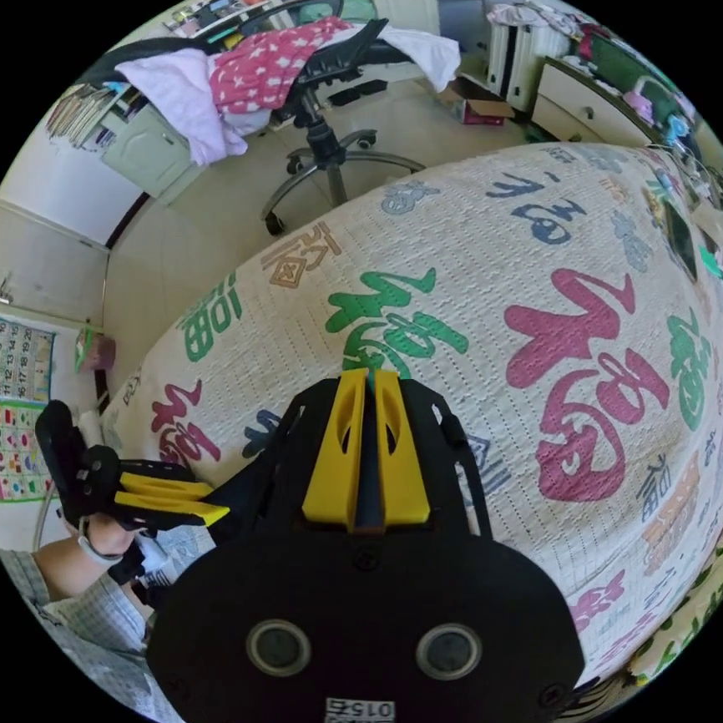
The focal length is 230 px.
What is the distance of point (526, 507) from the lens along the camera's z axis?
0.432ft

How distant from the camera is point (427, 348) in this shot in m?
0.171

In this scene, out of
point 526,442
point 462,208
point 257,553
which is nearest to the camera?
point 257,553

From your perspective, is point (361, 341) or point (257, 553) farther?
point (361, 341)

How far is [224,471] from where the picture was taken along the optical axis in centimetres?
18.7

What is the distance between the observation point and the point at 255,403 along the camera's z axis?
0.191m

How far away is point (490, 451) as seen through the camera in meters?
0.150

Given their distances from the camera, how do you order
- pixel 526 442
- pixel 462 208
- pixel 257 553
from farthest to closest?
1. pixel 462 208
2. pixel 526 442
3. pixel 257 553

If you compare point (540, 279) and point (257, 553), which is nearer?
point (257, 553)

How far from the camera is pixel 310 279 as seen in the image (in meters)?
0.198

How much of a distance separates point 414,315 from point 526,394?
0.108m

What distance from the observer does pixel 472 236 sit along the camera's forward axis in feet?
0.592

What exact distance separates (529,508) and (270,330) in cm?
26.2

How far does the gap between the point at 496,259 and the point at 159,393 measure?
374mm

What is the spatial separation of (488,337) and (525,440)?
8.5 centimetres

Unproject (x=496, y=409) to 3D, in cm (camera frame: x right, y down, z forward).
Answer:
(10.1, 3.5, 15.5)

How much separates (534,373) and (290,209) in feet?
3.004

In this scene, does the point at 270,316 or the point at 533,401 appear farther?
the point at 270,316

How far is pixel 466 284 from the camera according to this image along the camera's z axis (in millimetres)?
175

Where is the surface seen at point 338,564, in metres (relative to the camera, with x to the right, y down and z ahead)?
(-0.006, 0.045, 0.040)

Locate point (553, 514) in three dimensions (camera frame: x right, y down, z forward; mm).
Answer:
(154, 120, 122)

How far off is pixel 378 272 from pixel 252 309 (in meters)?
0.121

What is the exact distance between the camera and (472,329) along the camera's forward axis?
168 millimetres
